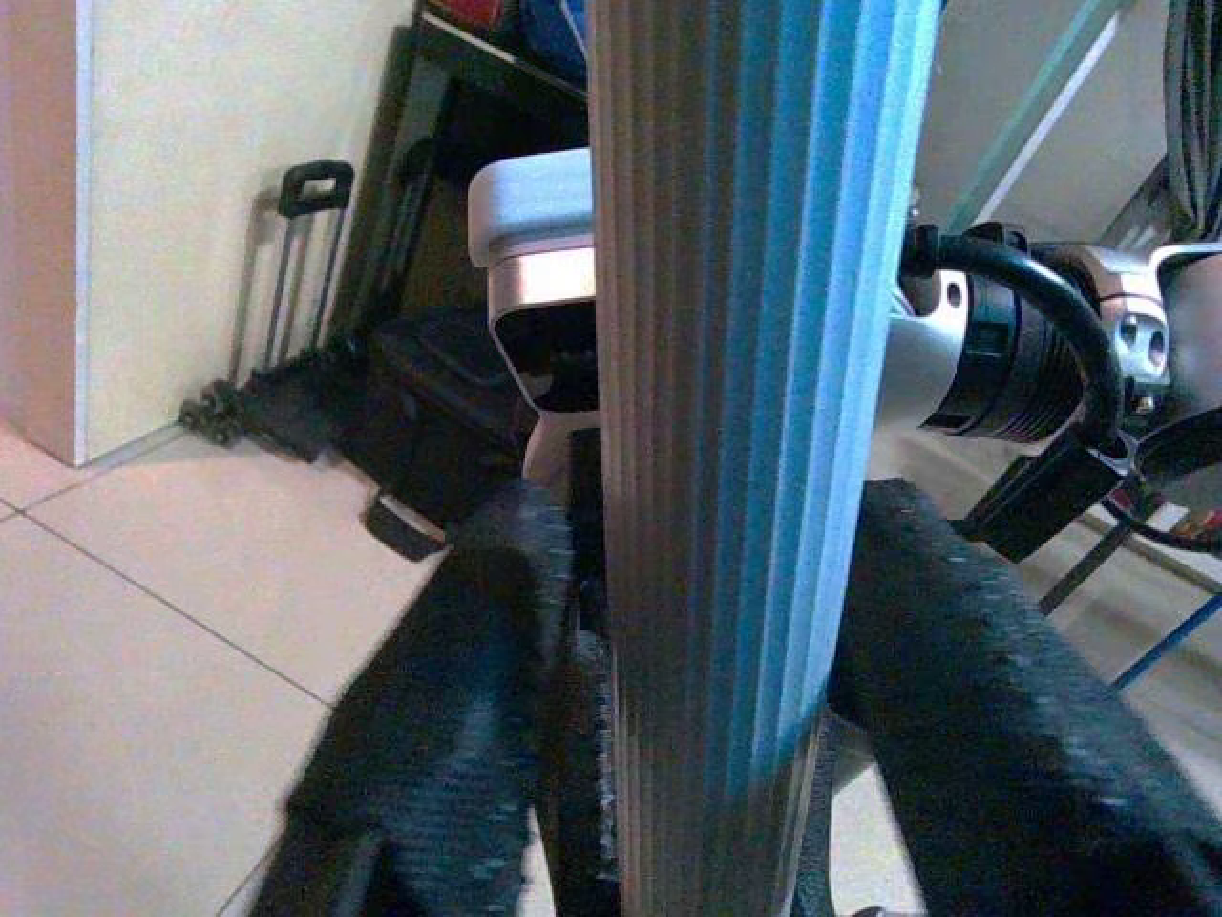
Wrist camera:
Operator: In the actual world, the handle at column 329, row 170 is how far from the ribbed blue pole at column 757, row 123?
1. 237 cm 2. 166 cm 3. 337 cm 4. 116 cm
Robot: 4
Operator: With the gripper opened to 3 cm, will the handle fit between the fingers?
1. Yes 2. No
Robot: 2
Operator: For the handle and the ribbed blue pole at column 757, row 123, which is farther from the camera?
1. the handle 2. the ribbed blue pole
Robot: 1
